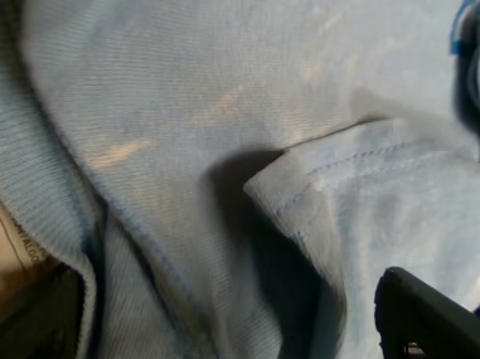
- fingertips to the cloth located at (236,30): 6.2 cm.
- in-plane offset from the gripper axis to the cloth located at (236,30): Right 0.2 cm; up 5.1 cm.
